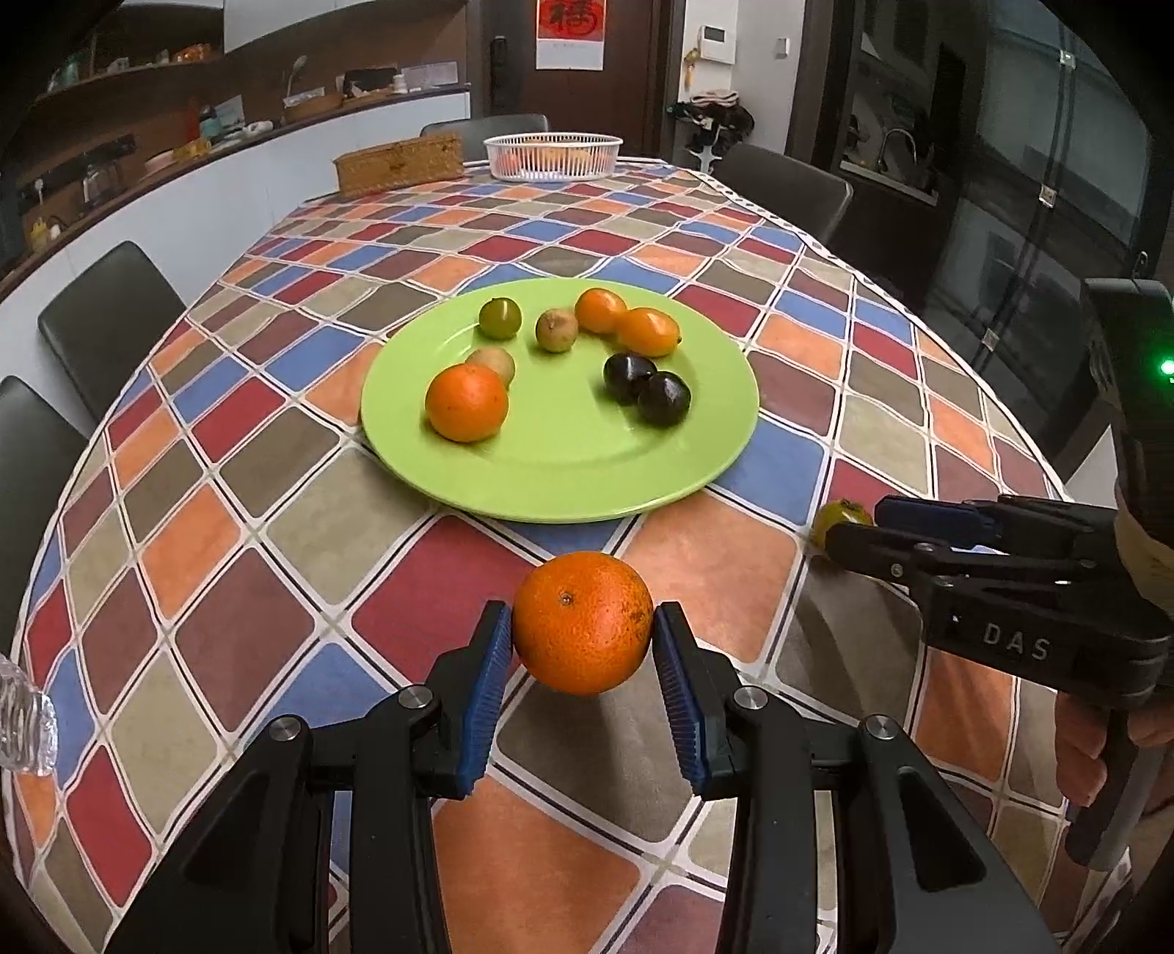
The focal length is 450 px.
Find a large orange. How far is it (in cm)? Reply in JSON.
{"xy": [582, 622], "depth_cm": 10.7}
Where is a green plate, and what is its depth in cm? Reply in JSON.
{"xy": [566, 470], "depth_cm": 19.8}
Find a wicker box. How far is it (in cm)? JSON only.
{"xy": [400, 164], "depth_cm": 63.0}
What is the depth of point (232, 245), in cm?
100.5
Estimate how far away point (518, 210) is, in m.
0.504
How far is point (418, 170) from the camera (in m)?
0.651
